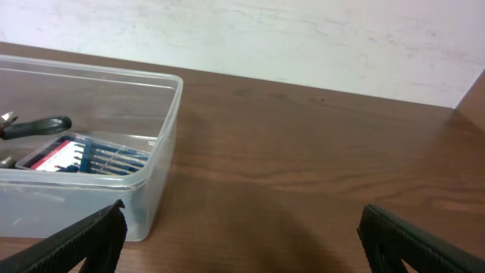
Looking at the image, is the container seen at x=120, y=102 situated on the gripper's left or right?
left
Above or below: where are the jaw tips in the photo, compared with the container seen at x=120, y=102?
below
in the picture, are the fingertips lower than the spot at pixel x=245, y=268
no
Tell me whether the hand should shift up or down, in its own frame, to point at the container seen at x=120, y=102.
down
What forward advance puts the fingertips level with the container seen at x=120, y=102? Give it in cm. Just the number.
23.8
